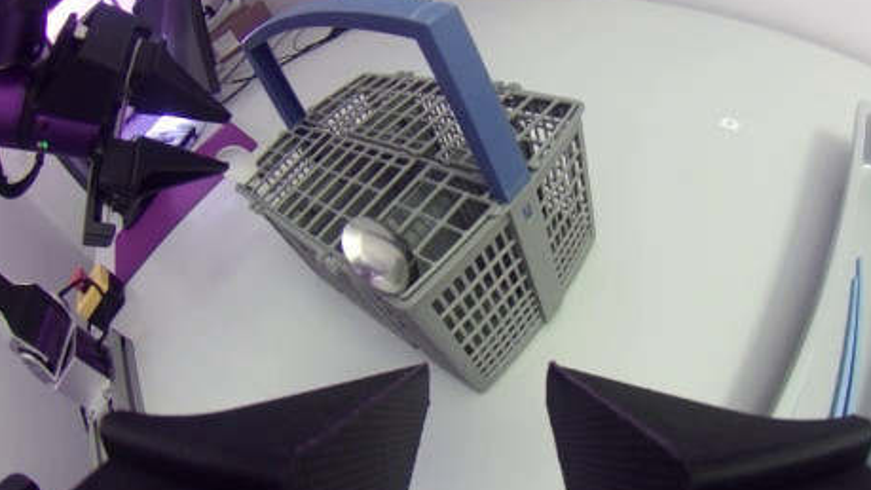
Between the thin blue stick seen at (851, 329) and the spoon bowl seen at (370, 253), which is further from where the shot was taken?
The thin blue stick.
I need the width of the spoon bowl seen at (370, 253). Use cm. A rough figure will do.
About 2 centimeters.
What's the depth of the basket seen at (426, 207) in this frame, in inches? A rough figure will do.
About 8 inches.
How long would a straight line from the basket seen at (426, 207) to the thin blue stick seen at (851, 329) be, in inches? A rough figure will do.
About 11 inches.
